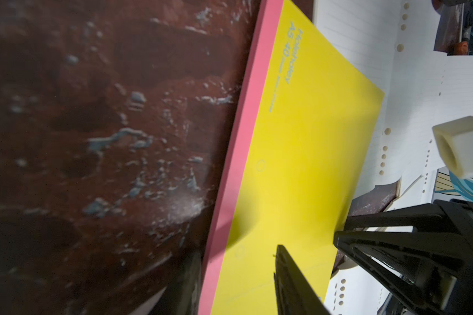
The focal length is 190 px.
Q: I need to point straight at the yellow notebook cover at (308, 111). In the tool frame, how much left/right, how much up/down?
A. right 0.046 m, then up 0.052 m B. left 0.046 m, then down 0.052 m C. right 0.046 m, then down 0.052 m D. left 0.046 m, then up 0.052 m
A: A.
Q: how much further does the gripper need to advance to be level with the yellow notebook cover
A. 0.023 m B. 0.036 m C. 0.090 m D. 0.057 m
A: D.
